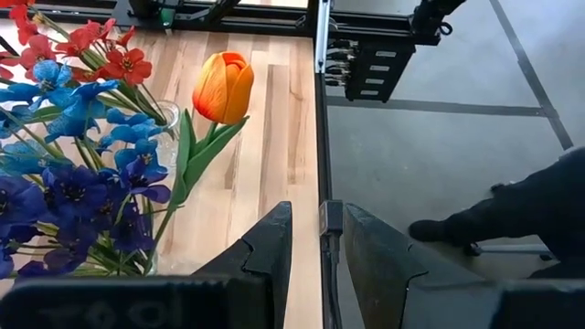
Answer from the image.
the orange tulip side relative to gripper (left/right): left
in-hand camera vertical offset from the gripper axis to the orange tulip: up by 1.6 inches
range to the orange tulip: 6.7 inches
